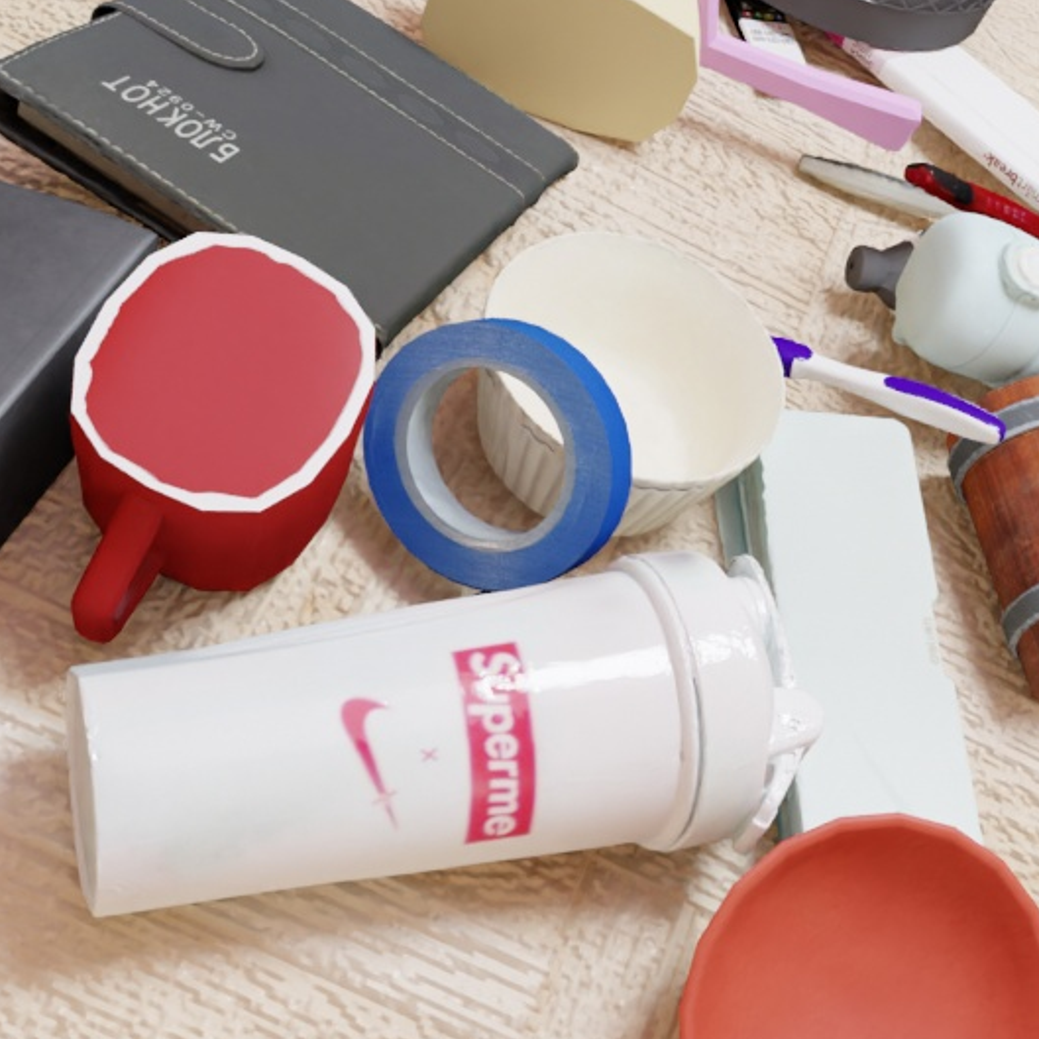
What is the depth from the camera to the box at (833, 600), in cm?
65.2
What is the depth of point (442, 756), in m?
0.501
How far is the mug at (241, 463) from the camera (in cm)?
55.8
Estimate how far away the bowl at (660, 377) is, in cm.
67.2
